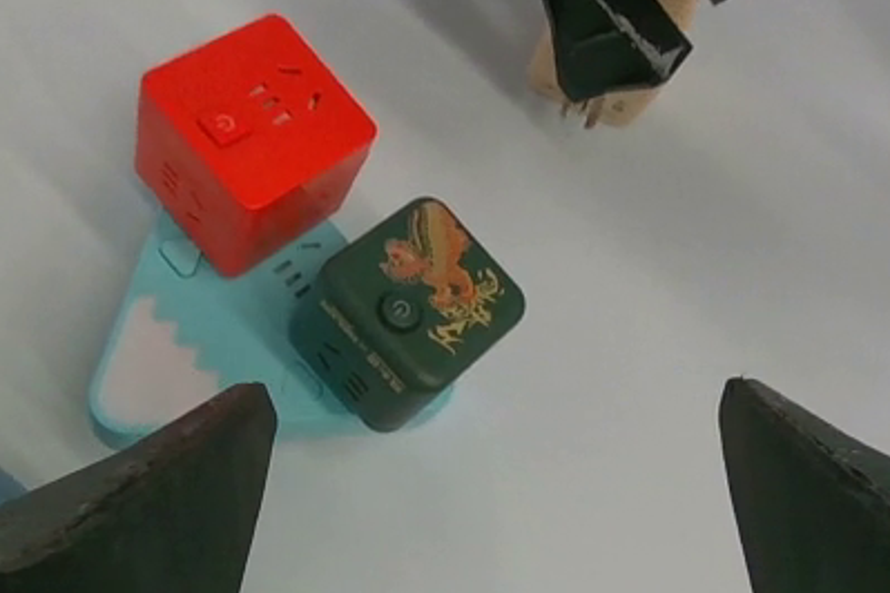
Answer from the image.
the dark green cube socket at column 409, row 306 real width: 7.8 centimeters
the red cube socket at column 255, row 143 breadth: 7.9 centimeters
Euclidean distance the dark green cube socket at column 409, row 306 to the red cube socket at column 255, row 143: 7.5 centimeters
